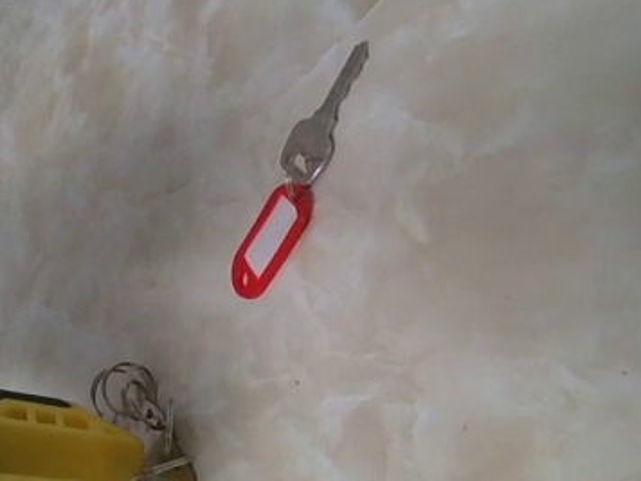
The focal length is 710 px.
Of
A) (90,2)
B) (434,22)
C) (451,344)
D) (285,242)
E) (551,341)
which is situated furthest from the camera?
(90,2)

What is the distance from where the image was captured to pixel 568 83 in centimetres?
18.9

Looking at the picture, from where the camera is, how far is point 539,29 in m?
0.199

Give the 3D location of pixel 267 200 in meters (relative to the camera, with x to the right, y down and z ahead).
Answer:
(-0.020, -0.015, 0.272)

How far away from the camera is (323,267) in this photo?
242 millimetres

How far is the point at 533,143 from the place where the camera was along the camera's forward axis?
192 millimetres

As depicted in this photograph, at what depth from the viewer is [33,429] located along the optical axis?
255mm

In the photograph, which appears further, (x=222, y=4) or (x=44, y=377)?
(x=44, y=377)

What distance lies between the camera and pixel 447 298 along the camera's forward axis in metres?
0.202

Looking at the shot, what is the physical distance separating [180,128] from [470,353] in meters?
0.192

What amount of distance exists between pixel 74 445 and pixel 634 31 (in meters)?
0.231

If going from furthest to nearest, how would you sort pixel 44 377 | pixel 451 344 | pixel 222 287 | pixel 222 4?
pixel 44 377
pixel 222 4
pixel 222 287
pixel 451 344

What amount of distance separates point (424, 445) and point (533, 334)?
0.045 m

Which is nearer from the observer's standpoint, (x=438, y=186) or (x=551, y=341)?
(x=551, y=341)

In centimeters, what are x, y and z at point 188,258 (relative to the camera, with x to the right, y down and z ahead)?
(-5.7, 0.8, 30.3)

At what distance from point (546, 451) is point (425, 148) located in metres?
0.095

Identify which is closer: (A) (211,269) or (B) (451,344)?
(B) (451,344)

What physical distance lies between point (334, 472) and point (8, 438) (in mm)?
122

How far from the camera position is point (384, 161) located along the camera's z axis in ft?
0.758

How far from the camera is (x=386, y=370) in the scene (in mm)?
213

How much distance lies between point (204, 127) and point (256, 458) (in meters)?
0.148

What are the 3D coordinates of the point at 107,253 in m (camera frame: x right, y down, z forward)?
(-0.109, 0.007, 0.359)

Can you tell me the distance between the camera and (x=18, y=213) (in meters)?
0.460
